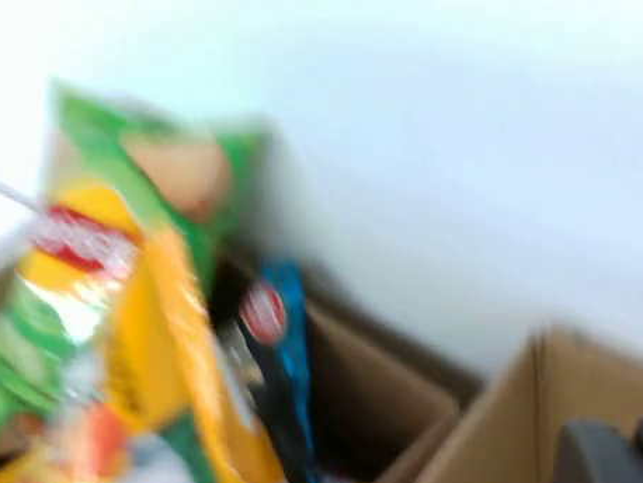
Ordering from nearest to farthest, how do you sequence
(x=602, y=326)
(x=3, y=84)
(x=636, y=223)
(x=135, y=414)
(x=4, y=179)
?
(x=135, y=414) < (x=636, y=223) < (x=602, y=326) < (x=3, y=84) < (x=4, y=179)

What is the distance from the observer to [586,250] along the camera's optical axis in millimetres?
373

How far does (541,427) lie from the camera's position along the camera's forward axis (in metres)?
0.430

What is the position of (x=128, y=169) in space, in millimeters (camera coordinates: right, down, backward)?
(-100, -37, -436)

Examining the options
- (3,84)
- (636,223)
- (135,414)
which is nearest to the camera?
(135,414)

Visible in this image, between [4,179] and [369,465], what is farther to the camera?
[4,179]

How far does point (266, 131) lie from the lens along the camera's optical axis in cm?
45.7

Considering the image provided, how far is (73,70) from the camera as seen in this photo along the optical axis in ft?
1.789

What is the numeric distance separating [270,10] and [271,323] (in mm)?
170

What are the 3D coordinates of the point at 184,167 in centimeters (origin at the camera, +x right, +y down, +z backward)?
(-7.0, -3.8, -43.4)

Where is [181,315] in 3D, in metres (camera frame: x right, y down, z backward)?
(-0.049, 0.026, -0.294)

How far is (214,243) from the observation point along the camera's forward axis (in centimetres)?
46.9

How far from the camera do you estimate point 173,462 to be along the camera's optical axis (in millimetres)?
296

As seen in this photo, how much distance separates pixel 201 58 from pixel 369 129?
0.108m

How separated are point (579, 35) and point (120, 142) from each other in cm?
24.6

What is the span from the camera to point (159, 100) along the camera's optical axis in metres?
0.504

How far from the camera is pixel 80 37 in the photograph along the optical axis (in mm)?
514

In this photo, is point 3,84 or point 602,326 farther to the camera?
point 3,84

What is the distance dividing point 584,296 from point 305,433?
17.5 cm

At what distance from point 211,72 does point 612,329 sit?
0.783ft

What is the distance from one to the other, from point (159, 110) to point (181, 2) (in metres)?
0.093

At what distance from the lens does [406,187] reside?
0.419 m
